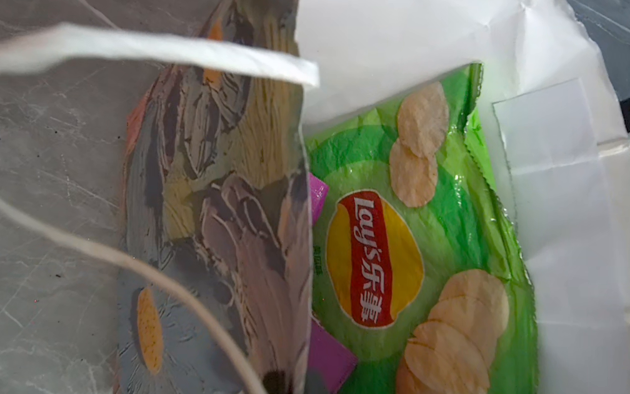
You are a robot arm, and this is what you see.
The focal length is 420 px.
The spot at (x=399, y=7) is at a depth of 7.4 inches.
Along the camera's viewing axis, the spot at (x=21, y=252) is 12.4 inches out.
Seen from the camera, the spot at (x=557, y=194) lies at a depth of 9.1 inches.
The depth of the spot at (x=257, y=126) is 4.0 inches.
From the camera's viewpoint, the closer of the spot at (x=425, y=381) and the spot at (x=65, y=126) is the spot at (x=425, y=381).
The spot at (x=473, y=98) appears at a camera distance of 9.2 inches.
